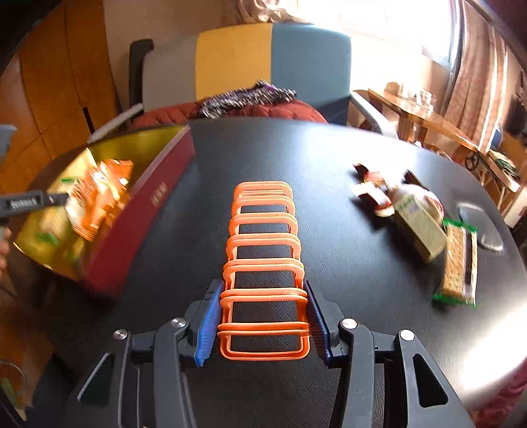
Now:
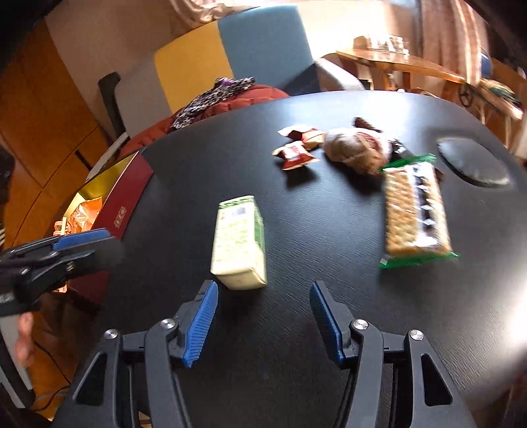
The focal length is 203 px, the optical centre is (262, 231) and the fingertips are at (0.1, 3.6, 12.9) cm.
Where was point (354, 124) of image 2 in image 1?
[406, 178]
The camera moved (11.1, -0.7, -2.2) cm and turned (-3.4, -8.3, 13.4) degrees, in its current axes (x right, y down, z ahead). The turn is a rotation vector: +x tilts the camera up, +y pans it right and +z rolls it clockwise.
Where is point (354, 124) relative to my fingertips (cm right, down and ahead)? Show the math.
In image 1: (406, 178)
Lens distortion: too large to triangulate
Estimated depth ≈ 24.6 cm
Right of the camera ≈ 13.5 cm
Down from the camera ≈ -15.7 cm
Offset = (right, down, depth) − fingertips = (13.5, -15.7, 24.6) − (0.1, 3.6, 12.9) = (13.4, -19.3, 11.7) cm
Between the fingers? no
